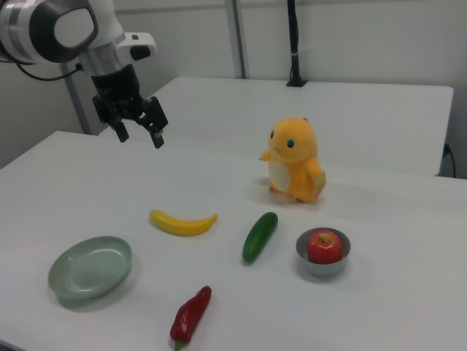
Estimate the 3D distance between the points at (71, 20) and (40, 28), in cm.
4.5
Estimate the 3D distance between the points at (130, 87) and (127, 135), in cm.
14.8
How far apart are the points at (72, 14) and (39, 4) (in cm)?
4.5
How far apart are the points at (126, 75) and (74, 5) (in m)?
0.155
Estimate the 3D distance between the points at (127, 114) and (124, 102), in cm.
2.2
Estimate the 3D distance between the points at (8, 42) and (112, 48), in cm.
15.4
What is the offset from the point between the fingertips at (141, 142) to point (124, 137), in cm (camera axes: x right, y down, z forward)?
-3.9, -1.2, 1.6
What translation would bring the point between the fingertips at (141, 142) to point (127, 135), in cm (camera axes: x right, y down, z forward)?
-3.5, -1.5, 2.3
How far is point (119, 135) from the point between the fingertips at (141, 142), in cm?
4.8
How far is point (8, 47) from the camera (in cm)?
65.1
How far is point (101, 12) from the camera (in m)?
0.692
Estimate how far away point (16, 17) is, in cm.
62.1
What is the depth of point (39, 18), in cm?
61.0
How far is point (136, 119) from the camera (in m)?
0.815
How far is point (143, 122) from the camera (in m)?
0.815
